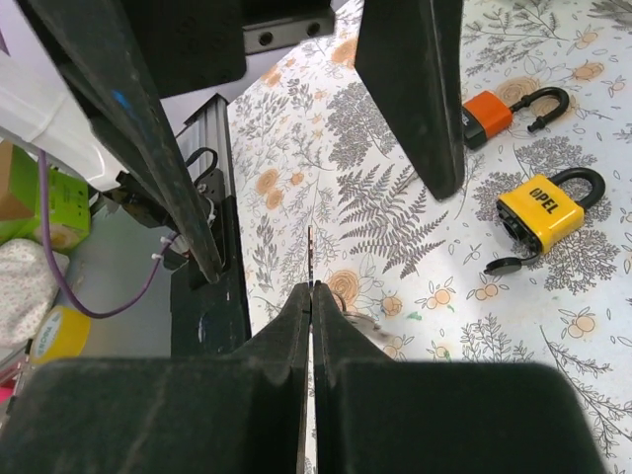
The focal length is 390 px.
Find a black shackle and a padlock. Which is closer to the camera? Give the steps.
Black shackle: pixel (560, 94), depth ≈ 31.4 cm
Padlock: pixel (538, 214), depth ≈ 26.0 cm
Depths: 26.0 < 31.4
Closer to the camera: padlock
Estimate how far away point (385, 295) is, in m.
0.335
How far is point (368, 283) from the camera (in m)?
0.351
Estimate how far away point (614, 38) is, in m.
0.314
